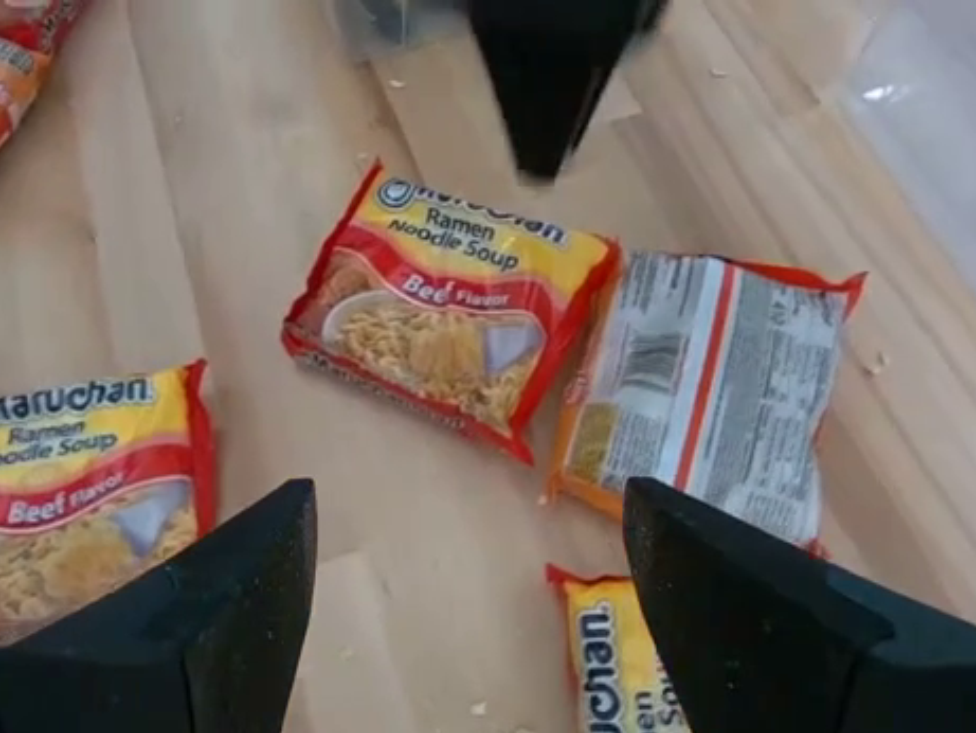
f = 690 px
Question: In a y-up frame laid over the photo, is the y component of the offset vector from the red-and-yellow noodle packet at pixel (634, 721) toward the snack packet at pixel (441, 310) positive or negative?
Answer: positive

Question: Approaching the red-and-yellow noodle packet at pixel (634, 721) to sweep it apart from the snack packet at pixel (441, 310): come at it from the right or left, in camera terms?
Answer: left

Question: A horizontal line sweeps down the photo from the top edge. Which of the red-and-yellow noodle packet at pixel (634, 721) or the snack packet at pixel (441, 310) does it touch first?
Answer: the snack packet

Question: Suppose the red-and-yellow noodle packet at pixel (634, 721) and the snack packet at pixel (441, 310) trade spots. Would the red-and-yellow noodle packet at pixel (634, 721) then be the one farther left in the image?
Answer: yes

